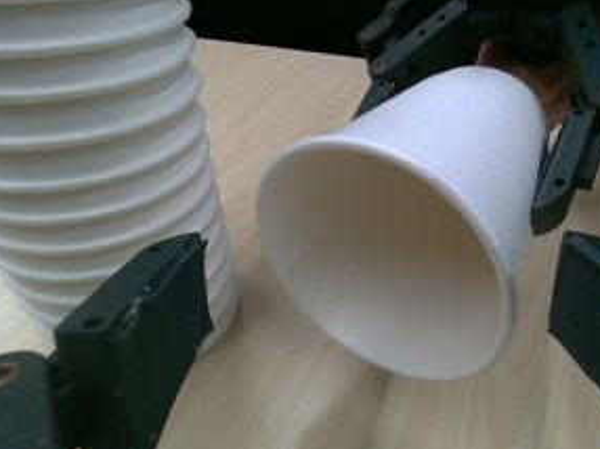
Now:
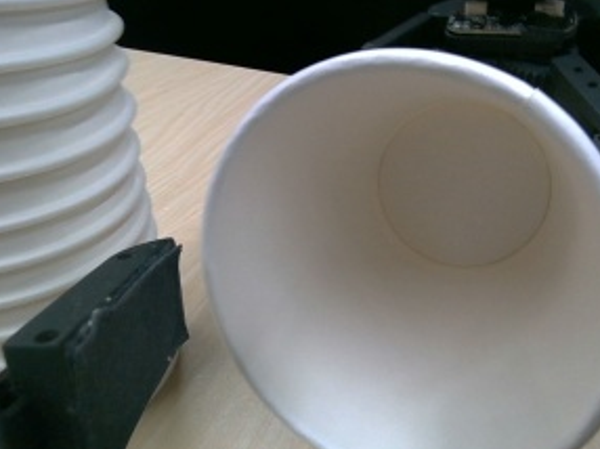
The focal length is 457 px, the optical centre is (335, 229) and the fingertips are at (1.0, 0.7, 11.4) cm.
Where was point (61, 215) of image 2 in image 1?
[146, 170]
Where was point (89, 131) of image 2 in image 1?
[167, 100]
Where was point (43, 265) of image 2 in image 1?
[131, 214]
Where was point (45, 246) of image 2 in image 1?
[133, 197]
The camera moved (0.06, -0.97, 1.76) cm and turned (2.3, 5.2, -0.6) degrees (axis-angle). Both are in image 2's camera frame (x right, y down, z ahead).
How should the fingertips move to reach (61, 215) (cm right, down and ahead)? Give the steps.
In image 1: (146, 170)
Lens distortion: small
Without the rotation = (146, 170) rotated by (-2.3, -5.2, 0.6) degrees = (97, 184)
Disparity in x = 97 - 61 = 36 px
Pixels from centre = 97 - 335 = -238 px
Depth = (focal length * move right - pixels from centre * move ahead) / disparity = (457 * 0.06 - (-238) * 1.76) / 36 = (27.42 - (-418.88)) / 36 = 446.3 / 36 = 12.4 cm
Right of the camera = (x - centre x) * depth / focal length = (61 - 335) * 12.4 / 457 = -7.4 cm
Down from the camera = (y - centre y) * depth / focal length = (215 - 229) * 12.4 / 457 = -0.4 cm
From the fingertips = (right, down, depth) - fingertips = (-7.4, -0.4, 12.4) - (1.0, 0.7, 11.4) = (-8.4, -1.1, 1.0) cm
Is that point where the fingertips would close? no
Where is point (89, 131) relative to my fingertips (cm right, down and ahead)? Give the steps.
In image 1: (167, 100)
Lens distortion: small
Without the rotation = (167, 100) rotated by (-2.3, -5.2, 0.6) degrees = (122, 113)
Disparity in x = 122 - 89 = 33 px
Pixels from centre = 122 - 335 = -213 px
Depth = (focal length * move right - pixels from centre * move ahead) / disparity = (457 * 0.06 - (-213) * 1.76) / 33 = (27.42 - (-374.88)) / 33 = 402.3 / 33 = 12.2 cm
Right of the camera = (x - centre x) * depth / focal length = (89 - 335) * 12.2 / 457 = -6.6 cm
Down from the camera = (y - centre y) * depth / focal length = (131 - 229) * 12.2 / 457 = -2.6 cm
From the fingertips = (right, down, depth) - fingertips = (-6.6, -2.6, 12.2) - (1.0, 0.7, 11.4) = (-7.6, -3.3, 0.8) cm
Is that point where the fingertips would close? no
